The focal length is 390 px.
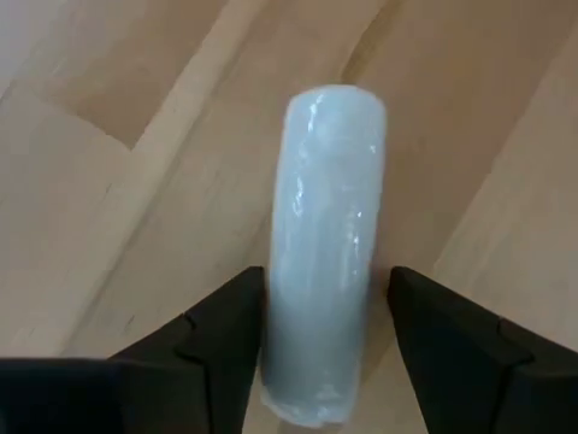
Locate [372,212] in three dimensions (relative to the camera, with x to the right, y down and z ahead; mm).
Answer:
(21, -1, 97)

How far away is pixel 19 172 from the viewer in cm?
11.3

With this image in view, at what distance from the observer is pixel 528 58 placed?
10.9 cm

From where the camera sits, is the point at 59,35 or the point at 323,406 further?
the point at 59,35

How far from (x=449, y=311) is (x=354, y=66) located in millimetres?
71

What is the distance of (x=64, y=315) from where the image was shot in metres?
0.107

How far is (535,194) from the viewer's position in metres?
0.104

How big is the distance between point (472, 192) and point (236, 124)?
0.067m

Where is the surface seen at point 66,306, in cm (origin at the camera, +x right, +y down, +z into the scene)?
(-6.2, 2.5, 10.7)

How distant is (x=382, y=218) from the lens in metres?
0.106

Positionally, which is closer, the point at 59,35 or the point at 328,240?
the point at 328,240

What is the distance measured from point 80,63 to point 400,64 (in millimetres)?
95

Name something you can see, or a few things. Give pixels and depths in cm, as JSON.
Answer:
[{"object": "small white tube", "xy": [324, 242], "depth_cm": 9.3}, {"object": "bench", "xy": [40, 229], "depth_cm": 11.0}]

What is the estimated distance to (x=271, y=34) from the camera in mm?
114

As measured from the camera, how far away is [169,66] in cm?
11.4

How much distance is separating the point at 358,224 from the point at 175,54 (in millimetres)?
74

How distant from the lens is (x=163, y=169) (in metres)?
0.110
